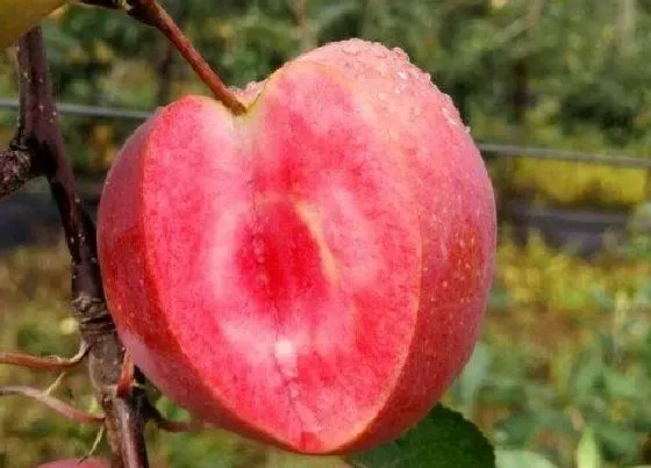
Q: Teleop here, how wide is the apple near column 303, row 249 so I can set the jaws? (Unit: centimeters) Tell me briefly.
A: About 7.8 centimeters, judging by the image.
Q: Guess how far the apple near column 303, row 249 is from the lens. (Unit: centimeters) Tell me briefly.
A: 34.8 centimeters or so.
